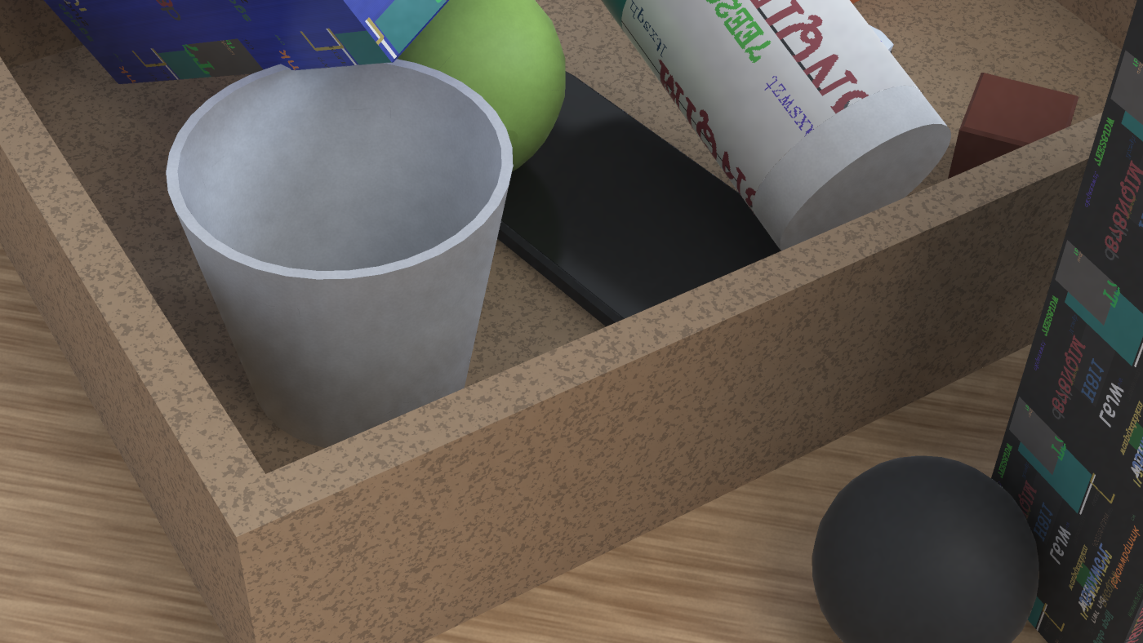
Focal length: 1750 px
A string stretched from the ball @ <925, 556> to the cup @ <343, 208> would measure 8 in.
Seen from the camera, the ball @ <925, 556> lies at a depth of 17 in.
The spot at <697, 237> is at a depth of 22 in.
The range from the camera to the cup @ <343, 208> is 21 in.
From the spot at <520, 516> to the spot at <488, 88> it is 6 in.
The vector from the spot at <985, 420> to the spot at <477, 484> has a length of 7 in.
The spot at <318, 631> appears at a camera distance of 17 in.
